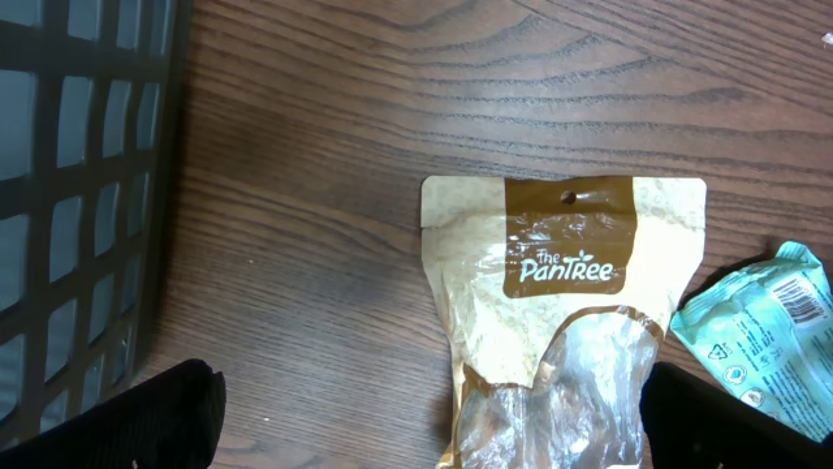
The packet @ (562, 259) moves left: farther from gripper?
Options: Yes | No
No
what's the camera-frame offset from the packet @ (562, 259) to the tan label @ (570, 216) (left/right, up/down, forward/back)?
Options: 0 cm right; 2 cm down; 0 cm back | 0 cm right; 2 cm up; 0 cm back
0 cm right; 2 cm up; 0 cm back
